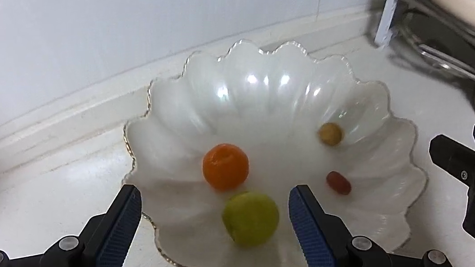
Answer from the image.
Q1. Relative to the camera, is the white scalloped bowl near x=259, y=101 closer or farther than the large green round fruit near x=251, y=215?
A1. farther

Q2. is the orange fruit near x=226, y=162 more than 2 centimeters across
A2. yes

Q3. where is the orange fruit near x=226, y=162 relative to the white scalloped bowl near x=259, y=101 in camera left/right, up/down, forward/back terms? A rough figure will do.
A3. 4 centimeters to the left, 6 centimeters down and 8 centimeters back

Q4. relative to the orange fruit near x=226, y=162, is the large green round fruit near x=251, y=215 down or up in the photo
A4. down

